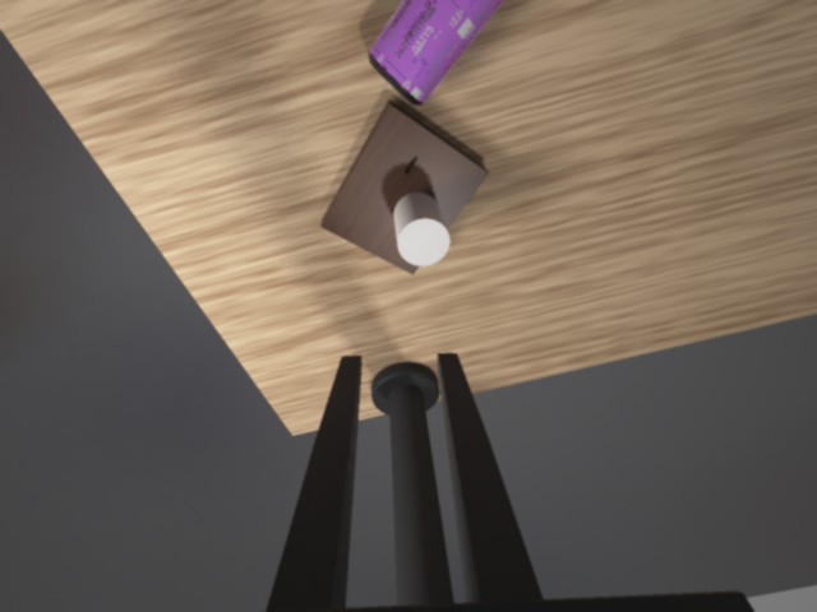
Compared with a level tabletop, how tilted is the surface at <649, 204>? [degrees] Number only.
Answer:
0
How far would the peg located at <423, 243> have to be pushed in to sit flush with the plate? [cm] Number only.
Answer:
6
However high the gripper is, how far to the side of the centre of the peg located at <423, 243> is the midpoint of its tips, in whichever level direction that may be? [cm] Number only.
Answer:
7
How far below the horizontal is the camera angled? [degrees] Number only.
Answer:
53
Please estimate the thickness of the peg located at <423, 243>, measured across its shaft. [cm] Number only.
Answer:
4
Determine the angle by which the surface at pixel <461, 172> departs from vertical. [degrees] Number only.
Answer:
90
